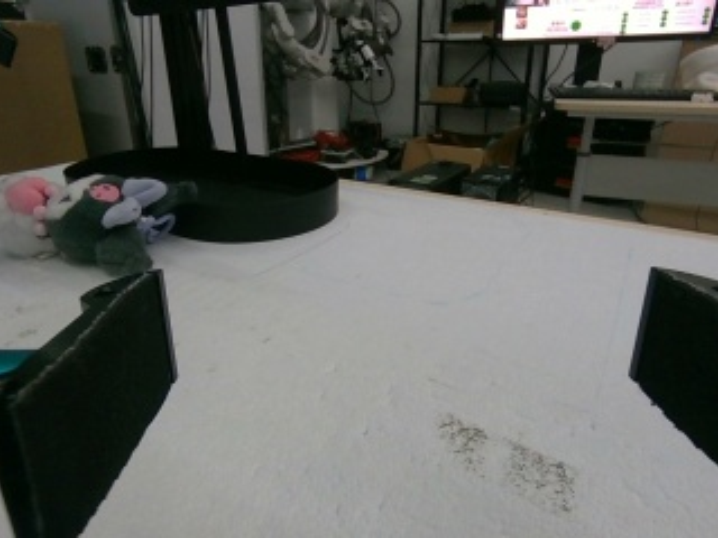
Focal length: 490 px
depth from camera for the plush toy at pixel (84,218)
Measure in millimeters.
approx. 304 millimeters
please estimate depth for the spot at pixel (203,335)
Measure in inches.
approx. 9.8 inches
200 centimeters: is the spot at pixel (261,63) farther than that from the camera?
yes
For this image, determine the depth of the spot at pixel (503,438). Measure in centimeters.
approx. 18.3 centimeters
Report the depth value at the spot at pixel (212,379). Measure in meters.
approx. 0.216 meters
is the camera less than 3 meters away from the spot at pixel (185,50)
yes
